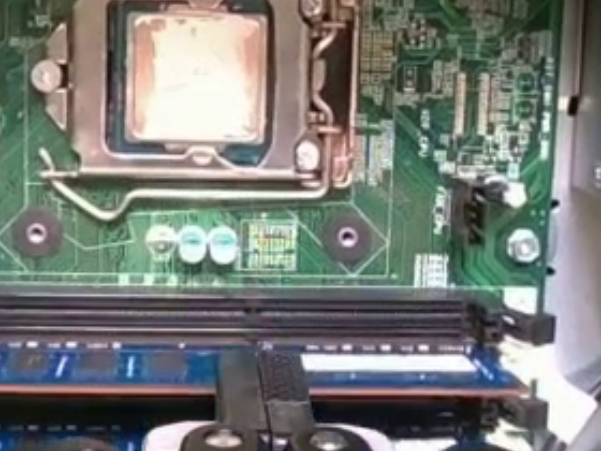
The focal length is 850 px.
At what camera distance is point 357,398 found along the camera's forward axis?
18.6 cm

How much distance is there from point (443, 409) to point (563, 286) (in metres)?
0.055

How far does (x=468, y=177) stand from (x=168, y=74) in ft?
0.254

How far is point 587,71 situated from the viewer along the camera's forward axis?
0.713ft

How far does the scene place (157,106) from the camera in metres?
0.193

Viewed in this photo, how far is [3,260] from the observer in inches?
7.83

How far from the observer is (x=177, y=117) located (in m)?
0.195

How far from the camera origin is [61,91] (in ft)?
0.629

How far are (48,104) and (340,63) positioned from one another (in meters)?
0.069

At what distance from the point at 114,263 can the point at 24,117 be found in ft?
0.135

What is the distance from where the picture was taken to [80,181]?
0.198 m

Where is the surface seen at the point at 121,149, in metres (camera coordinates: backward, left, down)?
(-0.194, 0.042, -0.018)

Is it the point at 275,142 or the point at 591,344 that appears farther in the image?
the point at 591,344

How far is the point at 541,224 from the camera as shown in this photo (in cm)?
21.8

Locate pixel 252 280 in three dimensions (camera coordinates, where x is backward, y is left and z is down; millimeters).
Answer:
(-210, 12, 13)

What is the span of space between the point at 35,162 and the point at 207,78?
0.150ft

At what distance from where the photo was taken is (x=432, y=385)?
18.7 centimetres

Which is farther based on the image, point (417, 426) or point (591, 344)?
point (591, 344)

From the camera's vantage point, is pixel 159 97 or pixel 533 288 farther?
pixel 533 288

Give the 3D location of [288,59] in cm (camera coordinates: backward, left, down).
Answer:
(-19.7, 0.3, -3.9)

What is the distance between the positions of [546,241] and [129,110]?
107 millimetres
